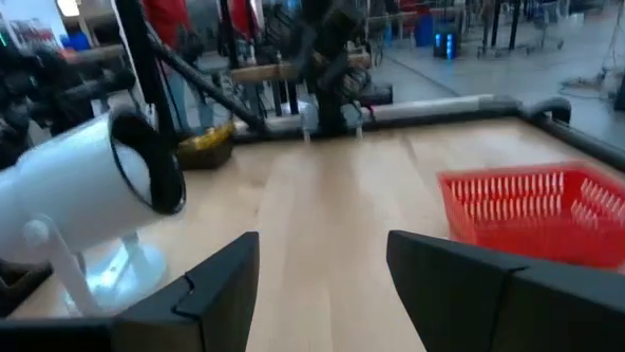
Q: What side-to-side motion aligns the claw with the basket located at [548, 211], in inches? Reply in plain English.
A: The arm's lateral step to align the jaws with the basket located at [548, 211] is 11 inches to the right.
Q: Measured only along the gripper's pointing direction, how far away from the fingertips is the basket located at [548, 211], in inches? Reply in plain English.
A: Projected onto the approach axis, the distance from the fingertips to the basket located at [548, 211] comes to 10 inches.
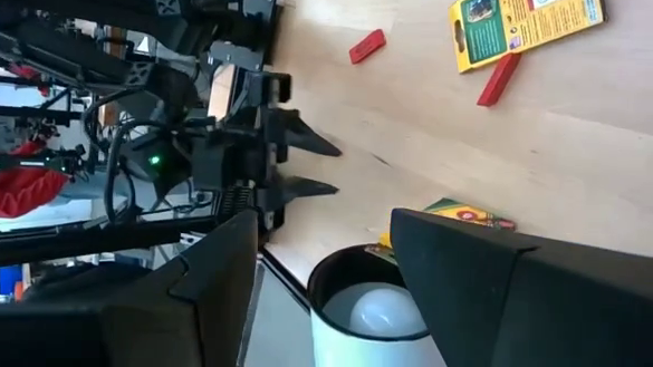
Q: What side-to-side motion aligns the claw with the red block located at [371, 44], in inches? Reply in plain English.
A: The arm's lateral step to align the jaws with the red block located at [371, 44] is 3 inches to the right.
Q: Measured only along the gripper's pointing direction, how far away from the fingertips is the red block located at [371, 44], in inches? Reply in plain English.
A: Projected onto the approach axis, the distance from the fingertips to the red block located at [371, 44] comes to 14 inches.
